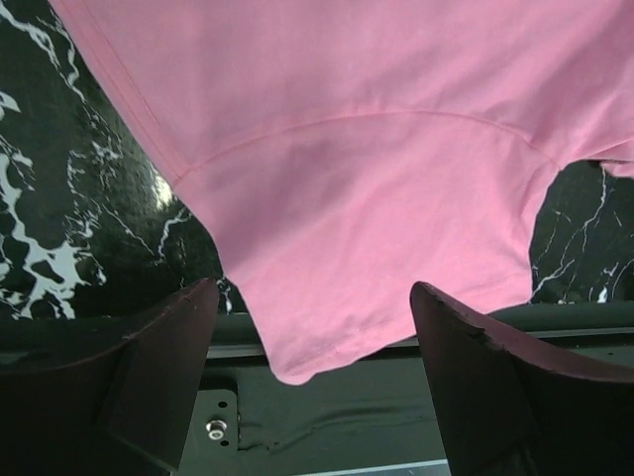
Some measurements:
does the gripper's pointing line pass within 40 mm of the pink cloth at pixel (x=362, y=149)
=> Yes.
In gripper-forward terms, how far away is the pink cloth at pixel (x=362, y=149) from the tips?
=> The pink cloth at pixel (x=362, y=149): 8.9 cm.
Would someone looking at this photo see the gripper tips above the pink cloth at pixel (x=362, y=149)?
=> No.
